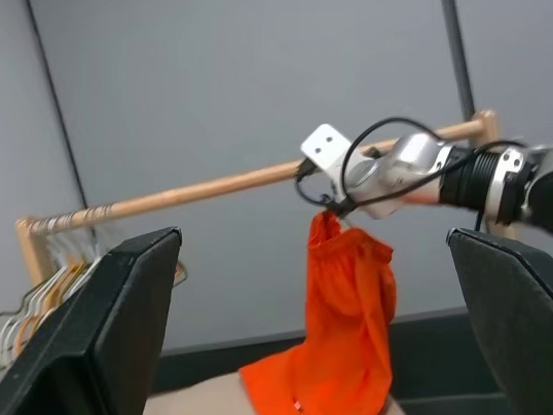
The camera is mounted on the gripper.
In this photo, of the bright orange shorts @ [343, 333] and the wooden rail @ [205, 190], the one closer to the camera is the bright orange shorts.
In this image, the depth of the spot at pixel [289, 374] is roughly 564 millimeters.
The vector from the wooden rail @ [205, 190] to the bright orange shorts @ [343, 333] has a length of 306 millimeters.
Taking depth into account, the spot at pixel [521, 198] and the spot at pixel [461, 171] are 55 millimeters apart.
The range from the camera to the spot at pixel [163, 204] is 661 millimeters.
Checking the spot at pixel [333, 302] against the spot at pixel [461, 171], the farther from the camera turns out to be the spot at pixel [333, 302].
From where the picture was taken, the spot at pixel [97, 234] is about 653 millimeters away.
